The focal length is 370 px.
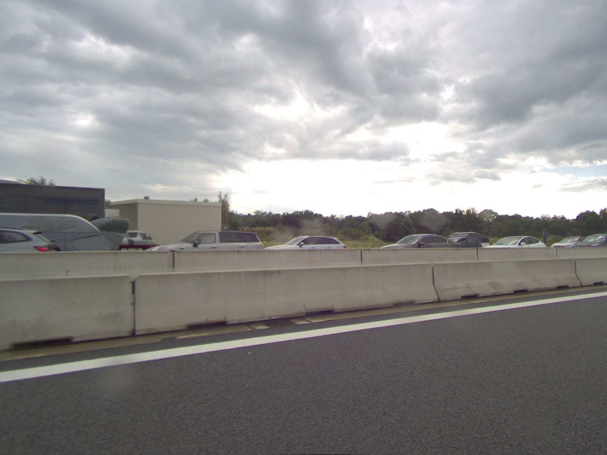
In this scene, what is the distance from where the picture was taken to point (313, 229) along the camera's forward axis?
2653 inches

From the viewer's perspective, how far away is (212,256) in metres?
10.5

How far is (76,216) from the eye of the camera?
56.8ft

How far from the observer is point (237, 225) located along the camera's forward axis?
5273cm

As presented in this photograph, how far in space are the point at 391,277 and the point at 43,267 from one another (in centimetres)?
774

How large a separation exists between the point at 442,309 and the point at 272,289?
319 cm

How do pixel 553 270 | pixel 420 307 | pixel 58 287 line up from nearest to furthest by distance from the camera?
pixel 58 287 → pixel 420 307 → pixel 553 270

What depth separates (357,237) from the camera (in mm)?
67785

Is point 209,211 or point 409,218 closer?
point 209,211

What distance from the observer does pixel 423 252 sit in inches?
554

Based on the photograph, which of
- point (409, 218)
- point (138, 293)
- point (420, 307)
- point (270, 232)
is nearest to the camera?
point (138, 293)

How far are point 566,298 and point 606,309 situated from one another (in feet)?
4.34

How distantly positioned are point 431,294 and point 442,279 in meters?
0.60

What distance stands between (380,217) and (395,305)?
6609 centimetres

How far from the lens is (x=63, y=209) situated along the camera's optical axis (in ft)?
56.1

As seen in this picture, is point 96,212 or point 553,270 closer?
point 553,270

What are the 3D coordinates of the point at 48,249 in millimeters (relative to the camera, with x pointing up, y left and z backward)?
(-487, 5763, -8834)

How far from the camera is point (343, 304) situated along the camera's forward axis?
701 centimetres

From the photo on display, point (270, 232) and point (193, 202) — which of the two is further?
point (270, 232)

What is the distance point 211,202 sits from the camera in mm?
24196

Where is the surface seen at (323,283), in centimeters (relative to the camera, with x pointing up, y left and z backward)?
(-100, -39, -697)

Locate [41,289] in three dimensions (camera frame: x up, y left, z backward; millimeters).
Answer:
(-766, 3383, -5045)

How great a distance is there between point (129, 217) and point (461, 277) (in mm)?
15509
